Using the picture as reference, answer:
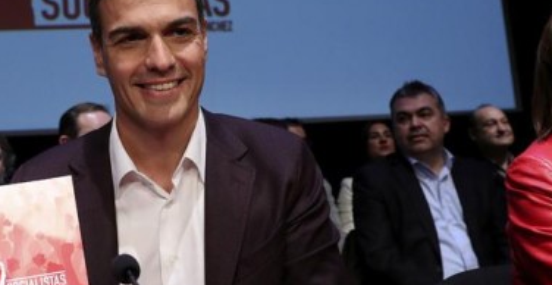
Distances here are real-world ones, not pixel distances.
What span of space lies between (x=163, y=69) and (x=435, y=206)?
2.71m

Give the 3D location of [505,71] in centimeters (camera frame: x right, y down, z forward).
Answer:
(154, -48, 516)

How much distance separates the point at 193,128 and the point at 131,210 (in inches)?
8.9

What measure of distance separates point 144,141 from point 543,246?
0.87 meters

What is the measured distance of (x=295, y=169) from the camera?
5.26ft

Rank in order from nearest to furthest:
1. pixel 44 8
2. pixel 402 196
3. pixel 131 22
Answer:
1. pixel 131 22
2. pixel 402 196
3. pixel 44 8

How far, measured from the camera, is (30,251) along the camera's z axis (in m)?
1.03

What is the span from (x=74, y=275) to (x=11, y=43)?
12.1 feet

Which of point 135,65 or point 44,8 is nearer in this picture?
point 135,65

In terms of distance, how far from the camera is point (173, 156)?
5.23ft

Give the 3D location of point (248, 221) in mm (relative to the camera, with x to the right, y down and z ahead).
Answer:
(-56, 162, 1509)

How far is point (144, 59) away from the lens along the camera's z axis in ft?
4.81

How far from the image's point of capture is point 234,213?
4.95ft

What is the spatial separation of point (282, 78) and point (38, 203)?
3764mm

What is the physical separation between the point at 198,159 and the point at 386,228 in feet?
7.52

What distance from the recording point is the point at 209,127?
166 centimetres

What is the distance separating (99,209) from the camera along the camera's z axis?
1.48 metres

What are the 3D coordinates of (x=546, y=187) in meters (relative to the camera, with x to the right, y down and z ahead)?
(0.58, 0.10, 1.66)

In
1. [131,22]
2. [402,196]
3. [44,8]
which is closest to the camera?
[131,22]

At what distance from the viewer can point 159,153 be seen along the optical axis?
158 centimetres

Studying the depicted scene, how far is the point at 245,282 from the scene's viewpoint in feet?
4.82

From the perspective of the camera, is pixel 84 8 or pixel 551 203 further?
pixel 84 8

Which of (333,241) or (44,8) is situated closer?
(333,241)
